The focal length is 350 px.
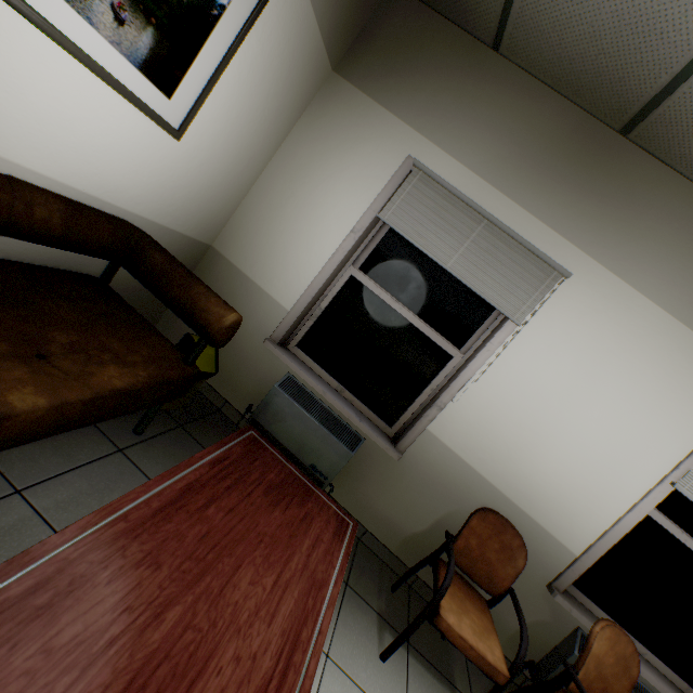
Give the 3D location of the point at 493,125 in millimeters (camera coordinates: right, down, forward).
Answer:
(1011, -1525, 2387)

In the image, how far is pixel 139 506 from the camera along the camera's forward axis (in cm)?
110

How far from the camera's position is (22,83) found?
1.29 meters

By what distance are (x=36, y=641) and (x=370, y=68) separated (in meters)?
3.30

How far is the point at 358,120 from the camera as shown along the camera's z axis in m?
2.56

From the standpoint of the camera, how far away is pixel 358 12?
240 centimetres

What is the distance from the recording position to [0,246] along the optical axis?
5.26ft

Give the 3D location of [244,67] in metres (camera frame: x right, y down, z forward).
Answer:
(-0.59, -1.59, 1.98)

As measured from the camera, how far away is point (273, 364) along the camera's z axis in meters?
2.77

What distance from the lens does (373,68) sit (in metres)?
2.53

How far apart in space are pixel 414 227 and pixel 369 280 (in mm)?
505

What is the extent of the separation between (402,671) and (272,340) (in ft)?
7.28

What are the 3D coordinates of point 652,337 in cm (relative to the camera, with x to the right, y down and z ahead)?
(199, -6, 226)

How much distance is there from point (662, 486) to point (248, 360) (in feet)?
9.90

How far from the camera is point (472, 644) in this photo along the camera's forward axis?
5.85ft

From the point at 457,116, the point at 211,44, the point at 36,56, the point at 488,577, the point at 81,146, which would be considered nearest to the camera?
the point at 36,56

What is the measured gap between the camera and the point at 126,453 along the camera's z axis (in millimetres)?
1902

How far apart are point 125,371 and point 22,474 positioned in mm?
580

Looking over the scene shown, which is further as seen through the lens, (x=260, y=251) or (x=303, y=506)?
(x=260, y=251)

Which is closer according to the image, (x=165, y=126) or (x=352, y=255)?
(x=165, y=126)

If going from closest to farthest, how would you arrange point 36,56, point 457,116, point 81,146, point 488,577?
point 36,56 < point 81,146 < point 488,577 < point 457,116

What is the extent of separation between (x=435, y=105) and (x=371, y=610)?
3395 millimetres

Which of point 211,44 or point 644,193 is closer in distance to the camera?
point 211,44
